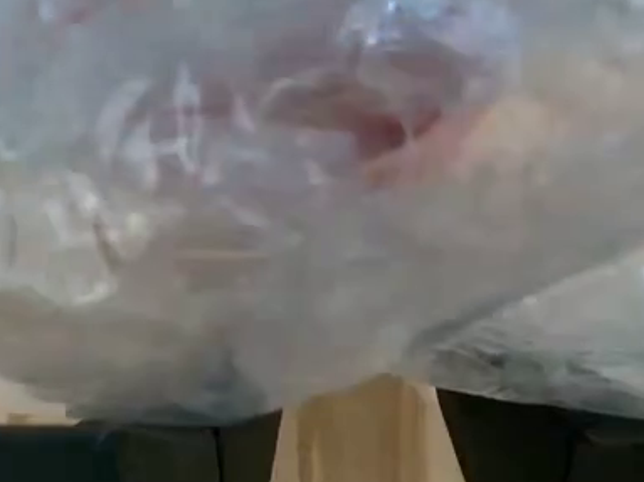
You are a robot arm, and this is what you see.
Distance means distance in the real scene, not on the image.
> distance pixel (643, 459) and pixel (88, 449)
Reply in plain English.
Around 2in.
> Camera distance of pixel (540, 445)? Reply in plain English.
About 3in from the camera.
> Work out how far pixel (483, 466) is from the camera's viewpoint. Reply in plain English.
Approximately 3in.
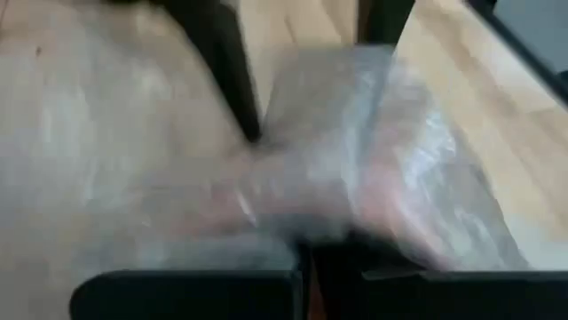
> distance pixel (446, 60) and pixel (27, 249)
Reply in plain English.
Around 14in.
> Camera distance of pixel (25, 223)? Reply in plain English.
About 7in from the camera.
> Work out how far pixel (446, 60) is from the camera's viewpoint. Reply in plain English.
Approximately 11in.
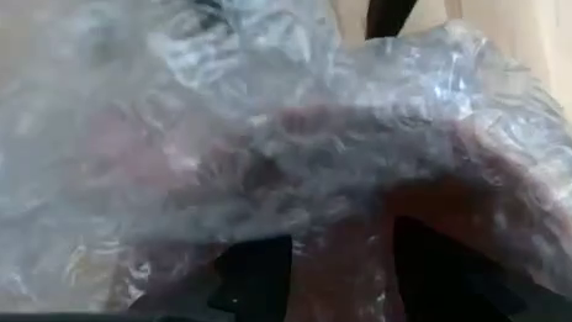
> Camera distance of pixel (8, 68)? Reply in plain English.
About 6in from the camera.
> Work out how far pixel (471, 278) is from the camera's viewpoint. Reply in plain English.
Approximately 3in.
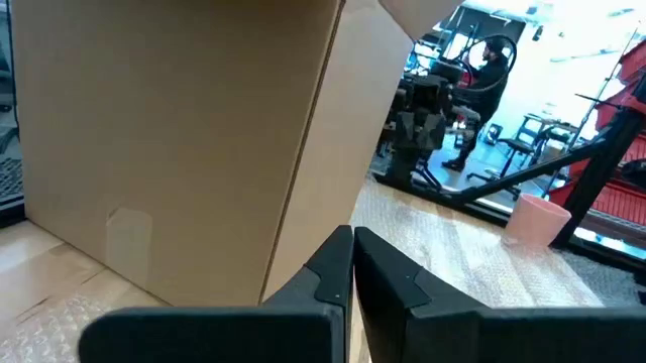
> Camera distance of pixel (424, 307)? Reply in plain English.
About 2in from the camera.
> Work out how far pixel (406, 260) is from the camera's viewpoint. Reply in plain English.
Approximately 3in.
